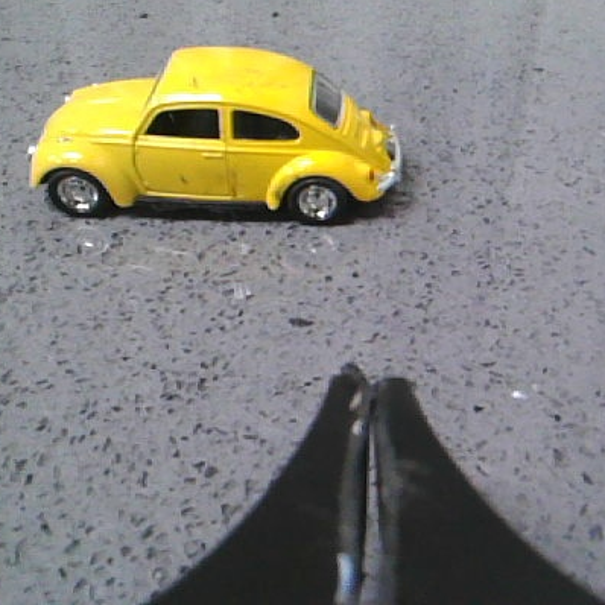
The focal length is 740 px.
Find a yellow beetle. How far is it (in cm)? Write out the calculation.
Pixel: (236, 125)
Opposite edges: (45, 128), (397, 138)
Span in the image = √((397 - 45)² + (138 - 128)²) = 352 px
Real span ≈ 10.6 cm
Depth = focal length · real span / span in the image = 740 · 10.6 / 352 = 22.3 cm
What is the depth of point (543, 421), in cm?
16.9
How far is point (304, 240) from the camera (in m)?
0.22
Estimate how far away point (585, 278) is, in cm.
20.9
